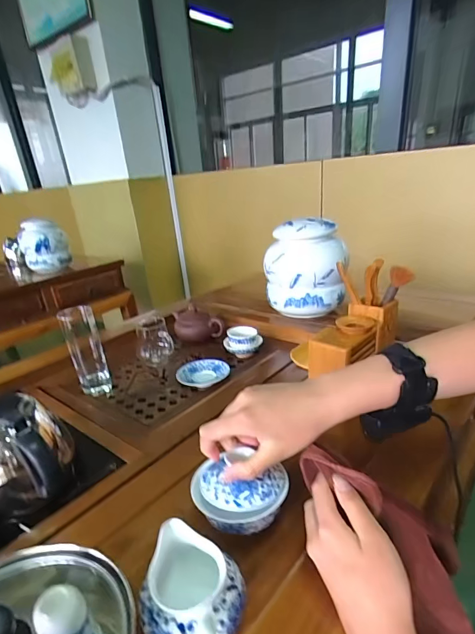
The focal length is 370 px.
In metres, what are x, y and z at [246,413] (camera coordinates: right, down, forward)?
(0.008, 0.087, 0.315)

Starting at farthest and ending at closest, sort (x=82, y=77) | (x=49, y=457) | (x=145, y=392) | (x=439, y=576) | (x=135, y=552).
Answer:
(x=82, y=77), (x=145, y=392), (x=49, y=457), (x=135, y=552), (x=439, y=576)

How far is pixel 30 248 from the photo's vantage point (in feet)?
5.811

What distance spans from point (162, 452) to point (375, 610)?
0.353 meters

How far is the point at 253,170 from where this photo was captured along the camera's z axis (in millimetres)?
2077

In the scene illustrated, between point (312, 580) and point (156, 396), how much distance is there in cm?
46.8

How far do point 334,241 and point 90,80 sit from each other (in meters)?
2.154

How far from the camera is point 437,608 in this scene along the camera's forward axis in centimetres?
24.9

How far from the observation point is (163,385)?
2.435 feet

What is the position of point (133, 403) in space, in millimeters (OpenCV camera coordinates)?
(-192, 167, 675)

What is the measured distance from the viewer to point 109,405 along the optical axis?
679mm

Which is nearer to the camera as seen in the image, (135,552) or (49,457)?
(135,552)

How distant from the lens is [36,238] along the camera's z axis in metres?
1.735

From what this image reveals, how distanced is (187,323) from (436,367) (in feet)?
2.131

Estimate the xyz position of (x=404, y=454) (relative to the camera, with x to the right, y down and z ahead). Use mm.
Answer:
(216, 181, 453)

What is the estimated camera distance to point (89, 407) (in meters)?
0.659

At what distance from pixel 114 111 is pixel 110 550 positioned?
2.659 m

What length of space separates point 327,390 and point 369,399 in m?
0.039

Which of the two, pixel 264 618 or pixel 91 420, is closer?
pixel 264 618

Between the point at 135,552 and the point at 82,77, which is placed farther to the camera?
the point at 82,77

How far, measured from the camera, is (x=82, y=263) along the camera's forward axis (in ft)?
6.956

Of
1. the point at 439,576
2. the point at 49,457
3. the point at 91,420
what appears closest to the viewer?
the point at 439,576

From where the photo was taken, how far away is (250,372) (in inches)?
29.76
